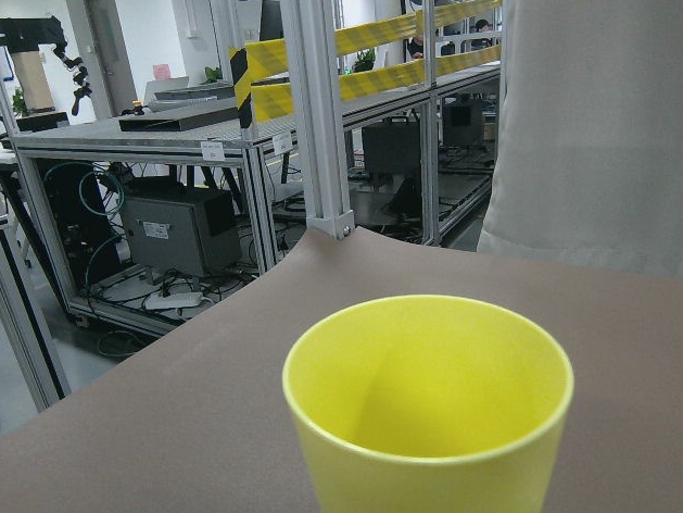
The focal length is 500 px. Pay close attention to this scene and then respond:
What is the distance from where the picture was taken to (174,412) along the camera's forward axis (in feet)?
0.88

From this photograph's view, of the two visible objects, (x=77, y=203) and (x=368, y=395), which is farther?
(x=77, y=203)

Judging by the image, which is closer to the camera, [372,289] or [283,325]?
[283,325]

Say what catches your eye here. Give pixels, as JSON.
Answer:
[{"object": "cup", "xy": [429, 407]}]

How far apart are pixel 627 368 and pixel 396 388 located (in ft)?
0.51

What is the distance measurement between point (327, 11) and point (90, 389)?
0.31 metres

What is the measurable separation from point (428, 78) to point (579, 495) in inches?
85.41

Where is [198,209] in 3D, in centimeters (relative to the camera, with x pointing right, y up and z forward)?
(-53.4, 17.6, 188.2)

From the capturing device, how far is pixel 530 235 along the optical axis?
3.141ft

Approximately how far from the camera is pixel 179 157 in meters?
1.42

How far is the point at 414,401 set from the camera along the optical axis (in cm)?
19.1

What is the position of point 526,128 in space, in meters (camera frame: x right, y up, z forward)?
(0.325, 0.225, 0.888)

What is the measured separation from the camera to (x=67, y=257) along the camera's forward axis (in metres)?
2.11

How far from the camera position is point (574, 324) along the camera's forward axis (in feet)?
1.03

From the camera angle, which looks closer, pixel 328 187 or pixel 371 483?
pixel 371 483

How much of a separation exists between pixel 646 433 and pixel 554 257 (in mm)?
790

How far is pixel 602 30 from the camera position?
81.6 cm

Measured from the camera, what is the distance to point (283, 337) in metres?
0.33
